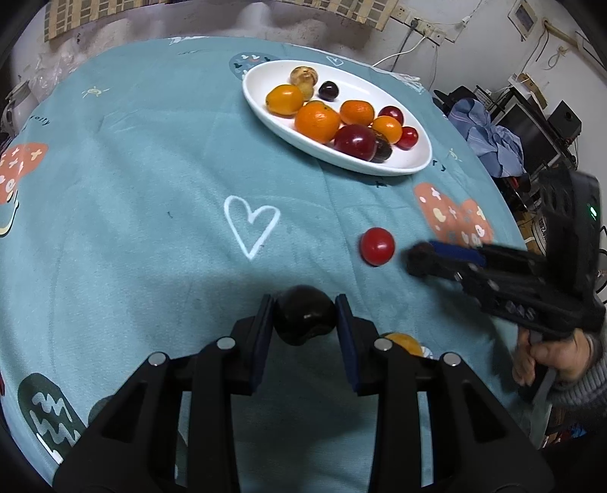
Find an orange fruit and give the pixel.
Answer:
[403,342]

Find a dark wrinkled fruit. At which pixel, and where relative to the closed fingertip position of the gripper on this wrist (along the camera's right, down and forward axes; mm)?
[304,319], offset (1, 1, -30)

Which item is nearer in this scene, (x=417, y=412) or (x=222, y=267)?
(x=417, y=412)

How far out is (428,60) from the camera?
790mm

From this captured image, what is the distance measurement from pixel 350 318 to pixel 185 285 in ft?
0.335

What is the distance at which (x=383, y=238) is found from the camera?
0.172m

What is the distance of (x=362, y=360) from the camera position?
0.234 ft

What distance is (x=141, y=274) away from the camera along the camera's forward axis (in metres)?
0.125

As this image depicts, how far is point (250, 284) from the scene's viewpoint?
146 millimetres

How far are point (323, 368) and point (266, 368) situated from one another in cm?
3.7

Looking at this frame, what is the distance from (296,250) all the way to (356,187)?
0.093 metres

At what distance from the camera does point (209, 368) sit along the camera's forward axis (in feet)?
0.203

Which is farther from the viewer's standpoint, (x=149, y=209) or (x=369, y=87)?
(x=369, y=87)

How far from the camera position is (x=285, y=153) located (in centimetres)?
21.1

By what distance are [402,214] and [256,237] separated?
146mm

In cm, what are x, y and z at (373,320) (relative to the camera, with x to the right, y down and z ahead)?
(5.1, 5.8, 15.7)

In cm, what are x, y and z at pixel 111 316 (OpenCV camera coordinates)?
(-12.2, 4.8, 10.5)

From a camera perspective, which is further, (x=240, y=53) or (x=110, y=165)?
(x=240, y=53)

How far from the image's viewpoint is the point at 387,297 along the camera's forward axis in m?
0.169
